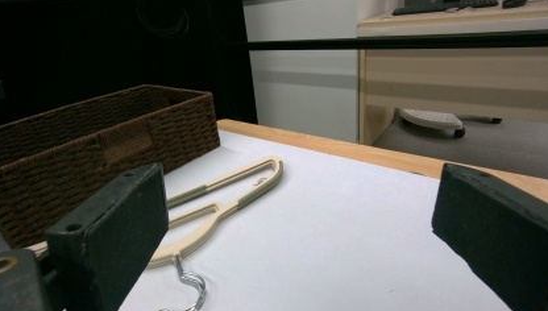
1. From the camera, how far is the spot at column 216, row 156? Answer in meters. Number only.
0.585
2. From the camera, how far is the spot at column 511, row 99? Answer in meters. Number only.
1.155
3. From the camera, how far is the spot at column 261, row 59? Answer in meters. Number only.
1.732
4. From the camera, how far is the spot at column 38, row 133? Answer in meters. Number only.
0.570
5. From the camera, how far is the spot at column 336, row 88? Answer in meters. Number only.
1.572
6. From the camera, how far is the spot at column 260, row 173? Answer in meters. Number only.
0.505
